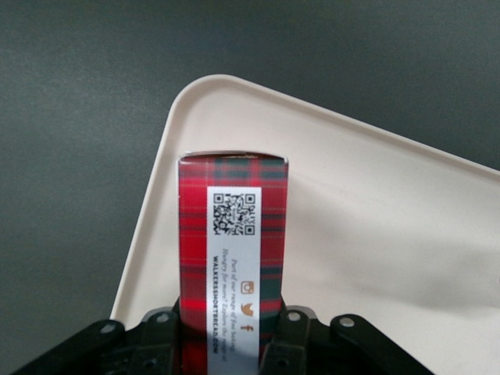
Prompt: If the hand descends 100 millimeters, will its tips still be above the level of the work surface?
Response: No.

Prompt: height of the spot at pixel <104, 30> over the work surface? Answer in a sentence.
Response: Its height is 0 millimeters.

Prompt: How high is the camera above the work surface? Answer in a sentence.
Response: The camera is at 210 millimeters.

